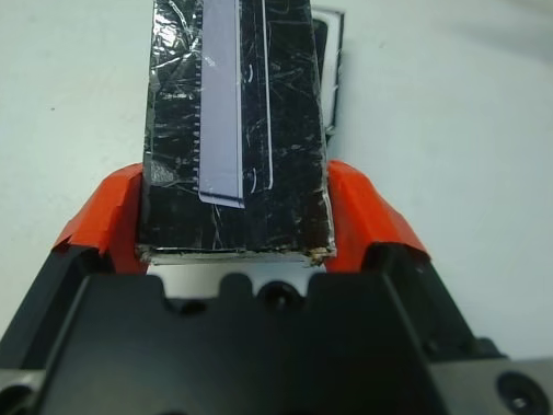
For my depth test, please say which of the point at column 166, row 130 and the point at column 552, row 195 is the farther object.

point at column 552, row 195

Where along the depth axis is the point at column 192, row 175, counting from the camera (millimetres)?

102

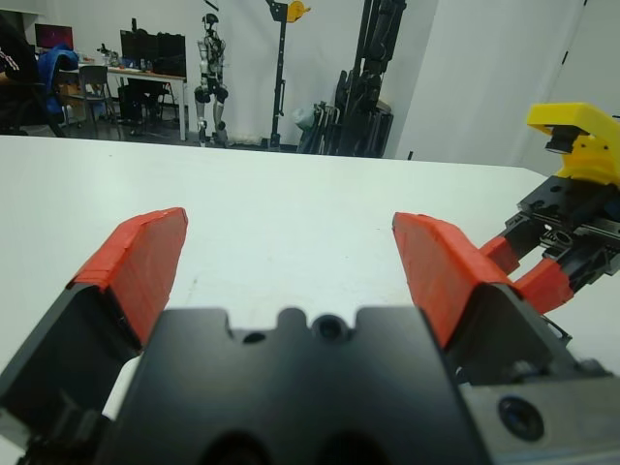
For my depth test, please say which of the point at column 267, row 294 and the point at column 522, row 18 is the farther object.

point at column 522, row 18

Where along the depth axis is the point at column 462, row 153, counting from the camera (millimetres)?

2745

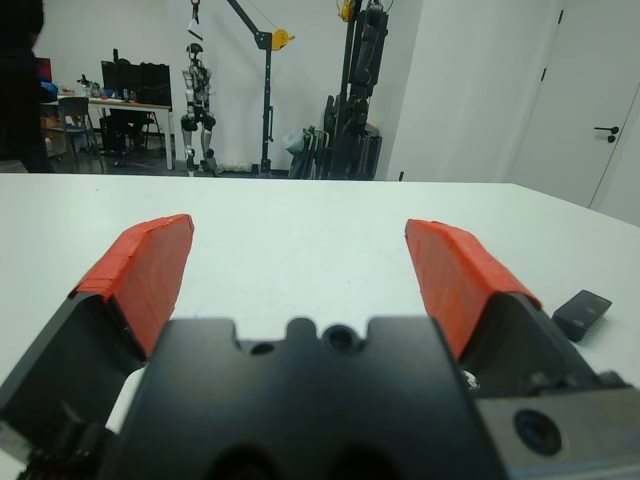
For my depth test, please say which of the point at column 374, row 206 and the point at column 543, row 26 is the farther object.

point at column 543, row 26

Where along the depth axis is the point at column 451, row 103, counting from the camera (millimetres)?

2622

